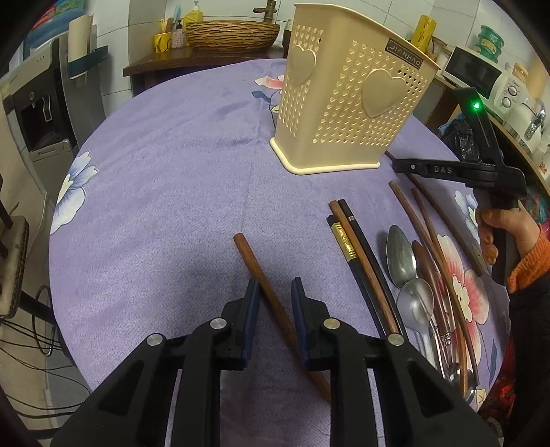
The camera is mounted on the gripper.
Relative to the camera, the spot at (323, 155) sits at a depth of 18.8 cm.
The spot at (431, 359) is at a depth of 11.3 cm.
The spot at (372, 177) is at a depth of 22.0 cm.
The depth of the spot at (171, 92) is 26.6 cm.
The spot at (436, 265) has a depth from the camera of 16.6 cm.
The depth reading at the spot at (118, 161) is 16.4 cm.
